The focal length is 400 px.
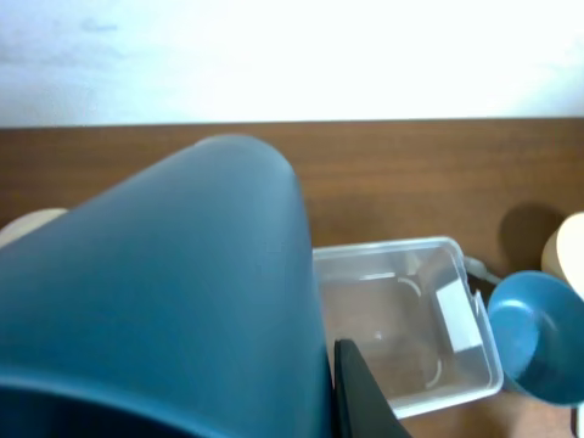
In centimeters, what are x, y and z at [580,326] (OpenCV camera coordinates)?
(39.2, 14.6, 49.5)

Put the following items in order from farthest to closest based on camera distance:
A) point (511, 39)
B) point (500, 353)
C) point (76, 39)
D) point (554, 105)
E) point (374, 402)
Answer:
point (554, 105), point (511, 39), point (500, 353), point (76, 39), point (374, 402)

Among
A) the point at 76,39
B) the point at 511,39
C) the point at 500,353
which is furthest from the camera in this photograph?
the point at 511,39

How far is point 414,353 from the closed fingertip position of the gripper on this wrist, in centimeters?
46.2

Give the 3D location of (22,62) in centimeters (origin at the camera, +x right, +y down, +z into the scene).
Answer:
(-32.0, -18.7, 50.3)

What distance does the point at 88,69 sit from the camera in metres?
0.522

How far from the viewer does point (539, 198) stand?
650mm

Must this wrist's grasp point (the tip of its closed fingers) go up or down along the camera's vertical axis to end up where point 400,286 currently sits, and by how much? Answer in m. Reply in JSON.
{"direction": "down", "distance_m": 0.062}

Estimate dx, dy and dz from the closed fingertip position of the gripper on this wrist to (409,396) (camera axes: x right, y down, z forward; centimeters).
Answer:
(13.9, 18.9, 38.6)

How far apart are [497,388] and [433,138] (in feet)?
1.430

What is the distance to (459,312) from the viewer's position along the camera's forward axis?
473 mm

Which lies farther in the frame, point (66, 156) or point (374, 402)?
point (66, 156)

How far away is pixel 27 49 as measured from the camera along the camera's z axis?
0.487 m

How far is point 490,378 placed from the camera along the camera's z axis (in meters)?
0.414

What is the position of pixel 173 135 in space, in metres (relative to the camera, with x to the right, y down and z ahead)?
(-0.179, -0.127, 0.623)

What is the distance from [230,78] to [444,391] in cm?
49.8

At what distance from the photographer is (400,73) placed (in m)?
0.594

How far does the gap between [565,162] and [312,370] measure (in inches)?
32.27

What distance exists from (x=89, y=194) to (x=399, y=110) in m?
0.499

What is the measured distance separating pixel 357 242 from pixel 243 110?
0.270 metres

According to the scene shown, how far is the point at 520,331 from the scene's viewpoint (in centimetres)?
53.1

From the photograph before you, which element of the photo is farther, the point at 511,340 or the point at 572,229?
the point at 572,229

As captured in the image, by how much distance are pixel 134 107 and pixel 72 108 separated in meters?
0.080

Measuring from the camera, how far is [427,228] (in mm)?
599

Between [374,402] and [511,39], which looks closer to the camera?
[374,402]

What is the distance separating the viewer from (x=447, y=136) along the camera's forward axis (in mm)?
689

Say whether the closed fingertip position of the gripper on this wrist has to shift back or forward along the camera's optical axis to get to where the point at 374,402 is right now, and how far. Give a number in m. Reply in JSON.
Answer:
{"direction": "back", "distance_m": 0.032}
